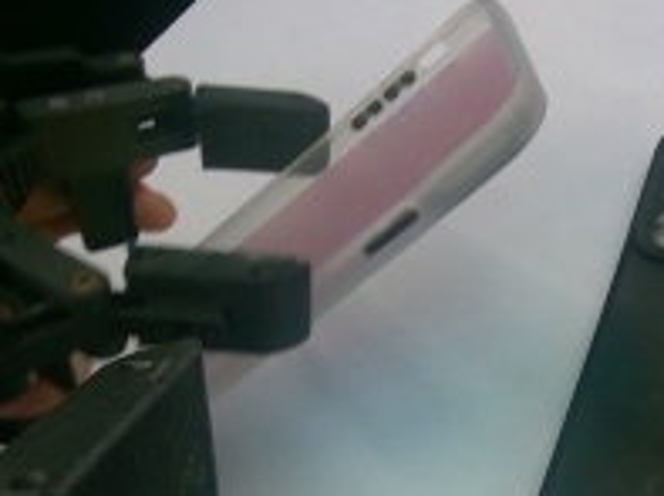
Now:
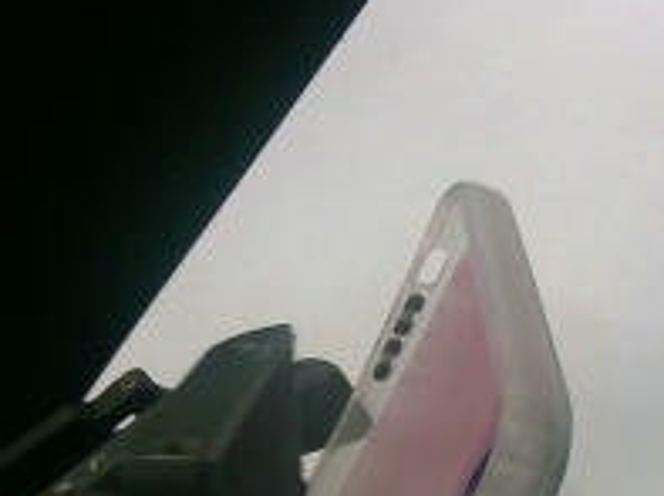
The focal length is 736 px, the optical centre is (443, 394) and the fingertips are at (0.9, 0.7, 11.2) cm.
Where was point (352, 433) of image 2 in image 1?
[308, 168]
